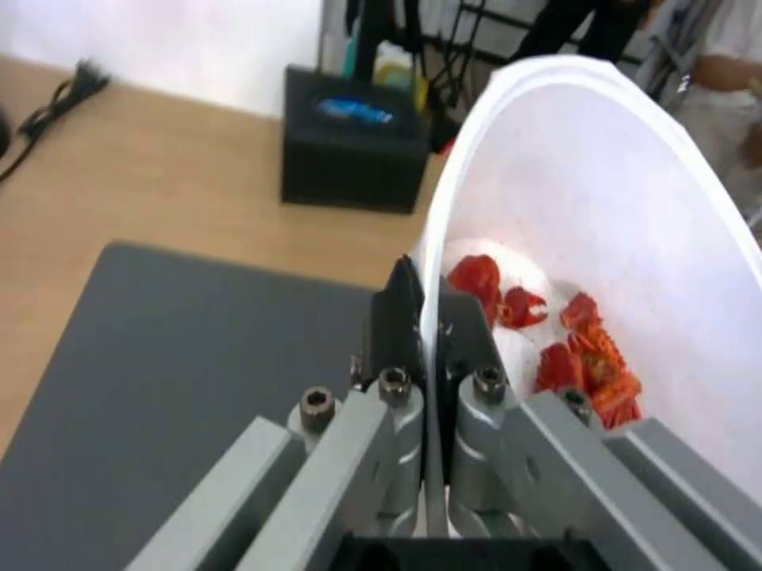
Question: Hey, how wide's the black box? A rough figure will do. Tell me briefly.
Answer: Something like 20 centimeters.

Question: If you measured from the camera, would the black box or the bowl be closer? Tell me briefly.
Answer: The bowl is nearer.

